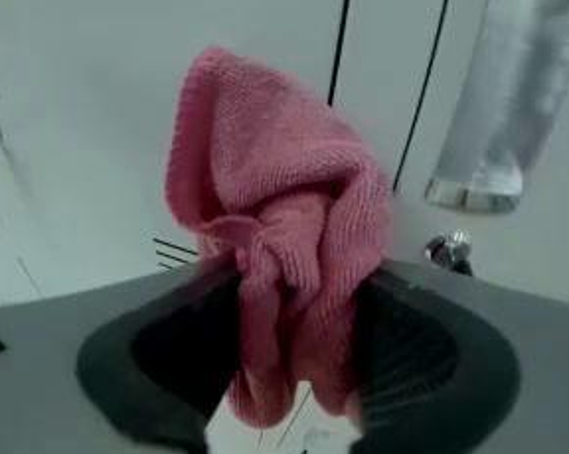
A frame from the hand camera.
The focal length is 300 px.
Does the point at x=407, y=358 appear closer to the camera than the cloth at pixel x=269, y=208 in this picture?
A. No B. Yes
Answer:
B
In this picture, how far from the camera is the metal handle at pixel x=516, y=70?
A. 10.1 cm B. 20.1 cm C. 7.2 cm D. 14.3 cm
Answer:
C
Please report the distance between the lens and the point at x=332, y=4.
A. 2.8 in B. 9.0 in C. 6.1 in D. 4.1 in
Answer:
A
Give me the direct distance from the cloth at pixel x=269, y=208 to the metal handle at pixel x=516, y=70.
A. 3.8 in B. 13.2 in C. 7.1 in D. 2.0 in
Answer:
A
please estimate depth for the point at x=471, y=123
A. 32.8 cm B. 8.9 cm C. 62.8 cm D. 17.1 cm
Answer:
B
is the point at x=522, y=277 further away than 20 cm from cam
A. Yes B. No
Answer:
B
